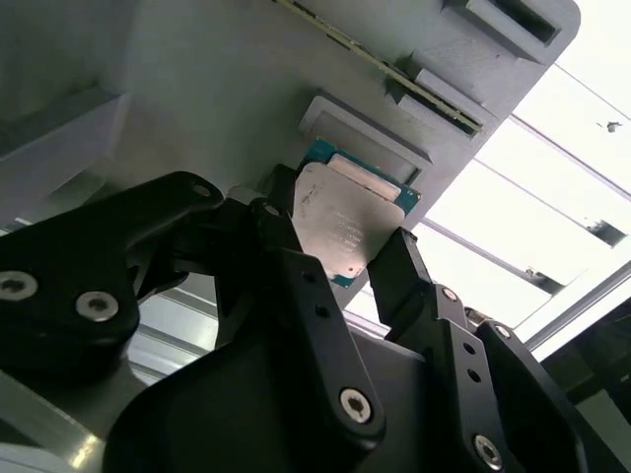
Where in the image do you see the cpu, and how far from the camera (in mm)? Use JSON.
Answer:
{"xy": [347, 220], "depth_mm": 149}

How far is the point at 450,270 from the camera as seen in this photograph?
0.21m

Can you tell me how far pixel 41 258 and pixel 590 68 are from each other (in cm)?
19.8

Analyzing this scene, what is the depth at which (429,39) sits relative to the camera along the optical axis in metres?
0.15

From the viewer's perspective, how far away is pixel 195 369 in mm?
67

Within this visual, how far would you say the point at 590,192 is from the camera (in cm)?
18.8

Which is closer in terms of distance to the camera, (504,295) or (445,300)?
(445,300)

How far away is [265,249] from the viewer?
3.76 inches

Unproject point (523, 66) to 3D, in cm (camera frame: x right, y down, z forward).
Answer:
(8.2, -6.6, 15.1)

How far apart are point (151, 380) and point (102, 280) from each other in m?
0.24

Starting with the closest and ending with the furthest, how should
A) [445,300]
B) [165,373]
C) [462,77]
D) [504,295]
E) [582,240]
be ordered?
[445,300], [462,77], [582,240], [504,295], [165,373]

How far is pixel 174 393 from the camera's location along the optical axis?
6.0cm

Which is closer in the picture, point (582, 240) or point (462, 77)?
point (462, 77)

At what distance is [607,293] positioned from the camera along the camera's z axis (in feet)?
0.71

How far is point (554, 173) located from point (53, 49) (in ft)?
0.74

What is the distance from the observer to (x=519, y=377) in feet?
0.33

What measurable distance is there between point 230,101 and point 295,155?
0.117ft

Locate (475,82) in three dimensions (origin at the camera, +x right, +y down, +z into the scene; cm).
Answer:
(6.5, -6.1, 15.5)
